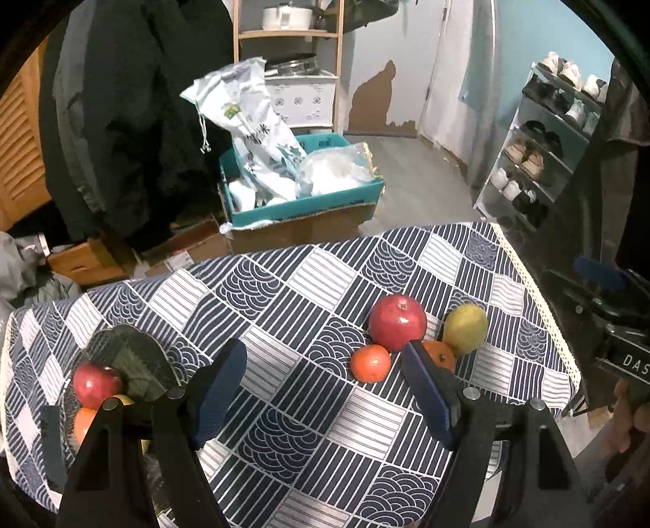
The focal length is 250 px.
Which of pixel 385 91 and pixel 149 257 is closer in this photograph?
pixel 149 257

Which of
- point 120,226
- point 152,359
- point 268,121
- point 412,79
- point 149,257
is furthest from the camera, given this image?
point 412,79

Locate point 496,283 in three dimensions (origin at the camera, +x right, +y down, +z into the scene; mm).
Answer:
(309, 32, 377)

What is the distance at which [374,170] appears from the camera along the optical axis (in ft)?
1.72

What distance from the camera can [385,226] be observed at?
3.316 feet

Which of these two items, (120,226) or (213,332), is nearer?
(213,332)

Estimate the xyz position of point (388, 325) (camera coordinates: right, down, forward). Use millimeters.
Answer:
(72, 69, 273)

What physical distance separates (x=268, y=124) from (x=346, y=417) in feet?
2.00

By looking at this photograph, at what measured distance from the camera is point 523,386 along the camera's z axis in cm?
26.3

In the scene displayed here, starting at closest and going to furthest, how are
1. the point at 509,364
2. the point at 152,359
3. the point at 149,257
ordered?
1. the point at 152,359
2. the point at 509,364
3. the point at 149,257

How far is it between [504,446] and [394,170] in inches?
53.86

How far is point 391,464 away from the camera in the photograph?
206 mm

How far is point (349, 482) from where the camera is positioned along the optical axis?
0.19 metres

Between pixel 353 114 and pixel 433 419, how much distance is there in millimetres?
1751

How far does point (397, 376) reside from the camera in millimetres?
289

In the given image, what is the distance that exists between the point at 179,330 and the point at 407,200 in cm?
111.8

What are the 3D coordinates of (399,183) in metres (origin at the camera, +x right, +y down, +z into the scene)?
(0.389, -0.426, 1.234)

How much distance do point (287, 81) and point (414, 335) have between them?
66.9cm

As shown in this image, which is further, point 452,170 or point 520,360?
point 452,170

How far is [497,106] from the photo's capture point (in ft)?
3.13

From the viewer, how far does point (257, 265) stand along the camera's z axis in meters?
0.35

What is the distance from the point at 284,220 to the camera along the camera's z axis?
512mm

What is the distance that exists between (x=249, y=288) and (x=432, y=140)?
1832 millimetres
